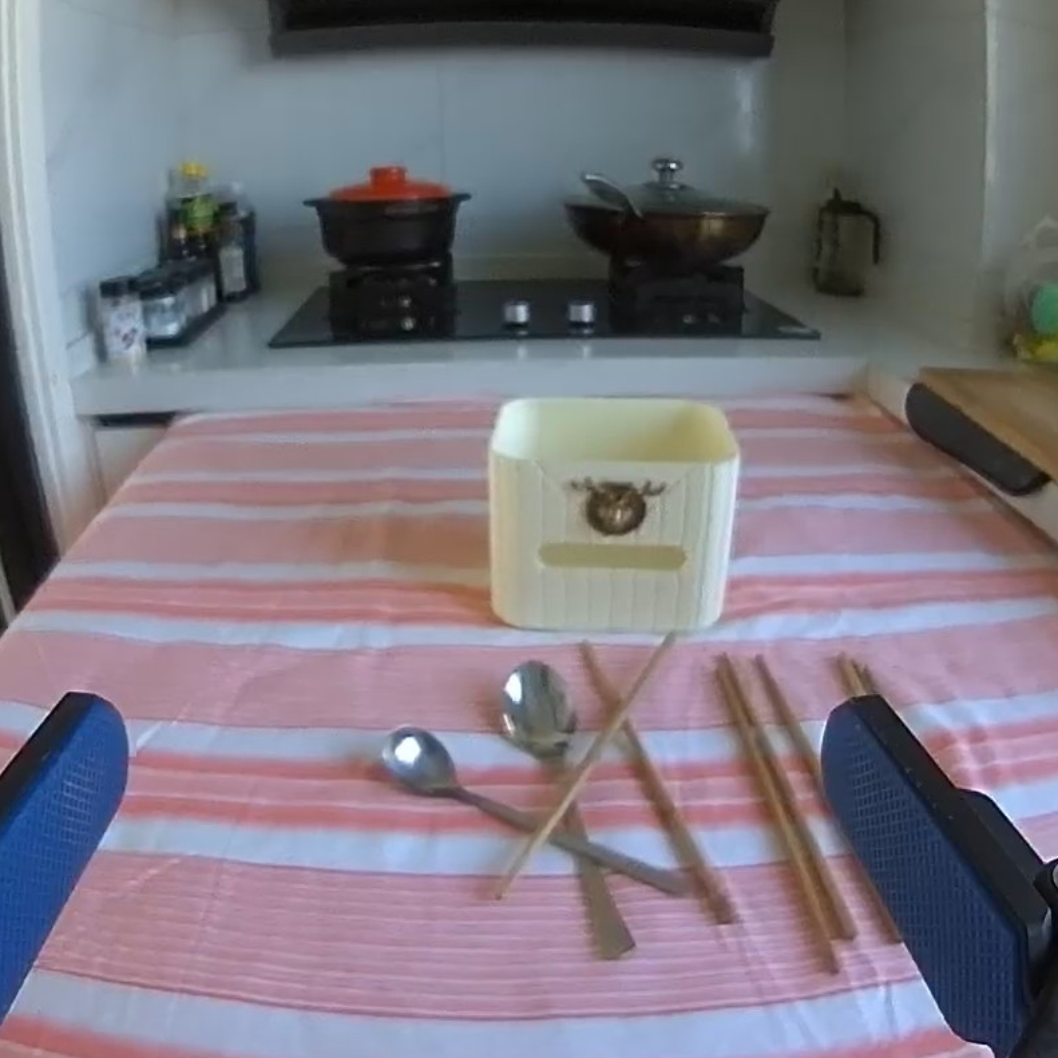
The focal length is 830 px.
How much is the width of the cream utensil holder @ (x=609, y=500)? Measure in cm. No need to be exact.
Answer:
About 16 centimetres.
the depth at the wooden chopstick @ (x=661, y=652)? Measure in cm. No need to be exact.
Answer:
About 51 centimetres.
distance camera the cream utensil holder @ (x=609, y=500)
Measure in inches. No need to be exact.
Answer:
About 20 inches.
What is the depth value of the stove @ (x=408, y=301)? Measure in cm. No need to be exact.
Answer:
About 120 centimetres.
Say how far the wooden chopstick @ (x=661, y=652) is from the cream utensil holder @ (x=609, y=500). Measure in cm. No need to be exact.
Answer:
About 10 centimetres.
